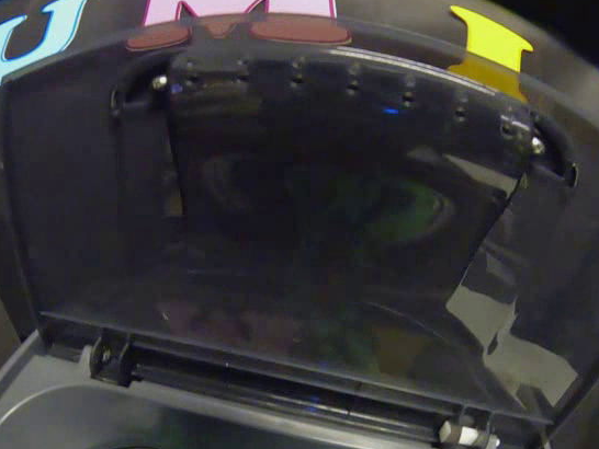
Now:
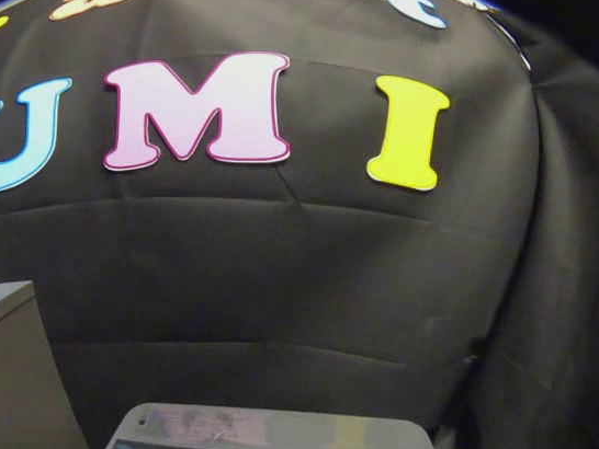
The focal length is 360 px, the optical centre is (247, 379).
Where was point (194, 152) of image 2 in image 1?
[237, 28]
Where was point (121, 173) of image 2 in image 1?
[147, 48]
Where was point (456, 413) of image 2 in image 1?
hidden
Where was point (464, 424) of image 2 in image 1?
hidden
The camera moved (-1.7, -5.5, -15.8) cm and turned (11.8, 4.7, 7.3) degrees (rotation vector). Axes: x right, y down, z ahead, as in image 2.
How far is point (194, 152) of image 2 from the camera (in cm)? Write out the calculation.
In image 1: (237, 28)
Lens distortion: too large to triangulate
Depth ≈ 52.2 cm
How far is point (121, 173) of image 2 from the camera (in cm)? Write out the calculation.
In image 1: (147, 48)
Lens distortion: too large to triangulate
Depth ≈ 54.1 cm
